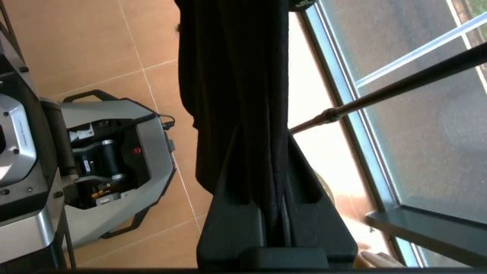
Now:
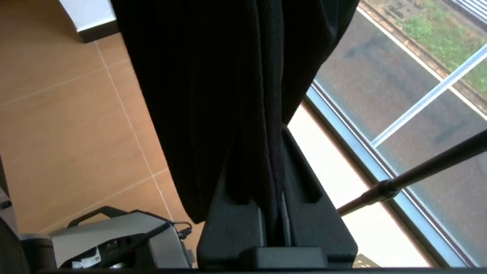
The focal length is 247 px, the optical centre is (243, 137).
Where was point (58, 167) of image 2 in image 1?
[48, 43]
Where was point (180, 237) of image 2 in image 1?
[164, 128]
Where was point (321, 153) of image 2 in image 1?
[305, 79]
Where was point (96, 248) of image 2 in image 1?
[89, 124]
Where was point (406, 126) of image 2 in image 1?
[389, 71]
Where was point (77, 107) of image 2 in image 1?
out of view
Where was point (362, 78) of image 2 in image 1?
[366, 11]
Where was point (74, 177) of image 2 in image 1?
[65, 56]
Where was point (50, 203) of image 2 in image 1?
[43, 77]
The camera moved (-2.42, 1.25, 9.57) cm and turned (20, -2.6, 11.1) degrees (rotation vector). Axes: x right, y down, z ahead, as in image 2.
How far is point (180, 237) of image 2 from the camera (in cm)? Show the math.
Same point in image 1: (164, 128)
Lens distortion: small
Corrected for the turn = (164, 128) rotated by (-20, 2.6, -11.1) degrees = (180, 231)
Parallax in y = 231 − 237 = -6 px, too small to triangulate
Depth by eye ≈ 90.7 cm
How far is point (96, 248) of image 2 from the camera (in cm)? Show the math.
Same point in image 1: (89, 124)
Lens distortion: small
Corrected for the turn = (89, 124) rotated by (-20, 2.6, -11.1) degrees = (104, 242)
Parallax in x = 104 − 96 = 8 px, too small to triangulate
Depth by eye ≈ 87.1 cm
